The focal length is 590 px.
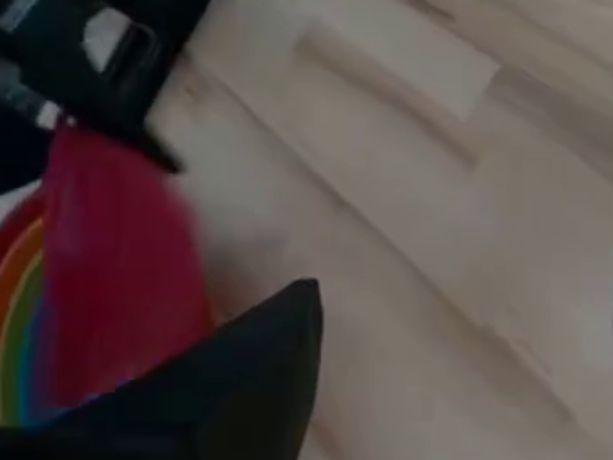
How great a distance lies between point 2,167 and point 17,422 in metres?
0.330

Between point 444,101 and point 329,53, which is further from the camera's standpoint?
point 329,53

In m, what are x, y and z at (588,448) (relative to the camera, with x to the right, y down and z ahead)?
(0.145, 0.113, 0.290)

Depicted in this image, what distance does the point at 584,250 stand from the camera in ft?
0.996

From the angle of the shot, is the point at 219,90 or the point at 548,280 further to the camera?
the point at 219,90

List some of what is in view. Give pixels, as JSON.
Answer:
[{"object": "pink bowl", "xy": [115, 269]}]

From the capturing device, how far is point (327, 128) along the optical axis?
44.6 cm

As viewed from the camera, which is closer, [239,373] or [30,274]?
[239,373]

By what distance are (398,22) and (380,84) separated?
47 mm

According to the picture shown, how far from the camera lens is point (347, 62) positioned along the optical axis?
17.40 inches

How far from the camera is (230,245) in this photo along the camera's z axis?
49.8cm

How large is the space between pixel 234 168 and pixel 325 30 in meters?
0.137

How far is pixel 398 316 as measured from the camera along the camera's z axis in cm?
38.0

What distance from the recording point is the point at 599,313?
0.965 feet

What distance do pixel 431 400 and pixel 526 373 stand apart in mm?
64

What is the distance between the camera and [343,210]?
424 millimetres

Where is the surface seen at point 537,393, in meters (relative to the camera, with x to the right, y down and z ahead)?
(0.126, 0.089, 0.312)

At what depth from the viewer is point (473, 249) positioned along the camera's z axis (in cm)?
35.0
